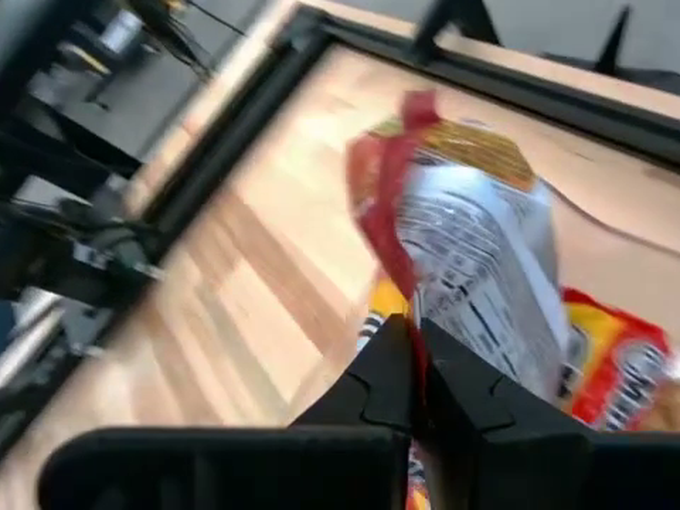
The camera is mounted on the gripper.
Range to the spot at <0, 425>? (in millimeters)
That's 536 mm.
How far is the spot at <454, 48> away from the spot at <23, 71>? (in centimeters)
It comes to 75.1 cm.
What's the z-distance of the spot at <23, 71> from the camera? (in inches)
Close to 30.9 in.
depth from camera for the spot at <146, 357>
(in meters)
Looks like 0.464 m.
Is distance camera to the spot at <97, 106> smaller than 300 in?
Yes
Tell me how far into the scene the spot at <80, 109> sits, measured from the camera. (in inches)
Roughly 128.7 in.
